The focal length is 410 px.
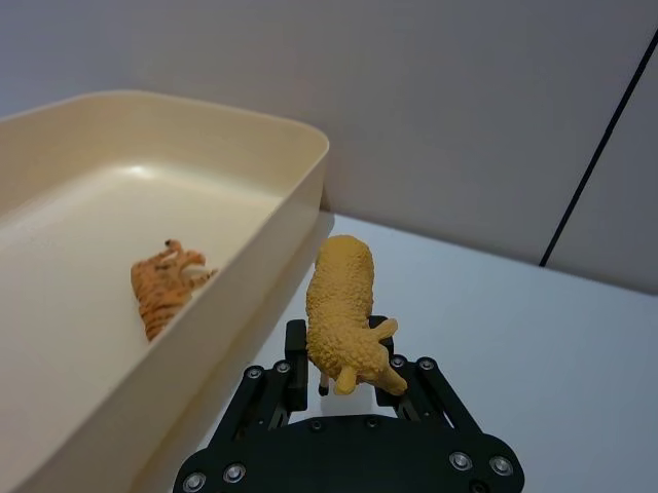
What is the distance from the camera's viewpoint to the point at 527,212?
0.337 meters

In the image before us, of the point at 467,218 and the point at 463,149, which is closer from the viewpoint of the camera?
the point at 463,149

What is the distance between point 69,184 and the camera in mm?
368

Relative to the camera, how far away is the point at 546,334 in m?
0.292

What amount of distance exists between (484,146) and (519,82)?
0.052 metres

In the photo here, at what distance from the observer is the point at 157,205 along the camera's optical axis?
37.8cm

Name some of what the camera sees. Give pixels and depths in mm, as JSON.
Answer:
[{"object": "yellow woolly animal toy", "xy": [341, 304], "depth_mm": 152}]

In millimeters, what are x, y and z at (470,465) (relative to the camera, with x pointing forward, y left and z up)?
(105, -37, -57)

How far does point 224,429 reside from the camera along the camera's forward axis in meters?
0.130

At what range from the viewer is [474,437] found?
0.376 ft

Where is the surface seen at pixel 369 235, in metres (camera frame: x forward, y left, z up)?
(0.364, -0.037, 0.010)

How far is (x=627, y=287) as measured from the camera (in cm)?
34.0

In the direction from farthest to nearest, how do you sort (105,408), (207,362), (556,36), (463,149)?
1. (463,149)
2. (556,36)
3. (207,362)
4. (105,408)

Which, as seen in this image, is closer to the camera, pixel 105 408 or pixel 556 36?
pixel 105 408

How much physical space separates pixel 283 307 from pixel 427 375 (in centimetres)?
16.3

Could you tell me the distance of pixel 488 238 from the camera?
36.4 centimetres

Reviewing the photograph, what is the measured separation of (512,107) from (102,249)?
0.338m

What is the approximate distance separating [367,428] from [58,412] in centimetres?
19.2
